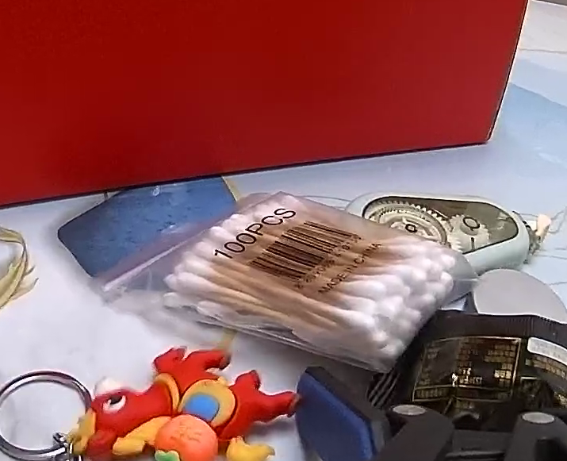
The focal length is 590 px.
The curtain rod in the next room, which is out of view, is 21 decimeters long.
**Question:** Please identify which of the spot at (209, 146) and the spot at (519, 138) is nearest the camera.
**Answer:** The spot at (209, 146)

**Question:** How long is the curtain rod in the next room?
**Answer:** The curtain rod is 21 decimeters long.

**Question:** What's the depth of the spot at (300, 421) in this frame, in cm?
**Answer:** 14.3 cm

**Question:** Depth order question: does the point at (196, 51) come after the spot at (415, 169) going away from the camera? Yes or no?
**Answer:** No

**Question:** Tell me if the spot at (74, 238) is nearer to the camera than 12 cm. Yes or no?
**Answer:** No

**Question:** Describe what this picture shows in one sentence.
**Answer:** A clear bag of cotton swabs lies on a pale surface among a colorful keychain figure, a correction tape dispenser and a black packet, with a big red box behind them.

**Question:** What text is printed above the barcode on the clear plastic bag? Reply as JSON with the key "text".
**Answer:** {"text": "100PCS"}

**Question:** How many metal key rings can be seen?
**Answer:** Just one

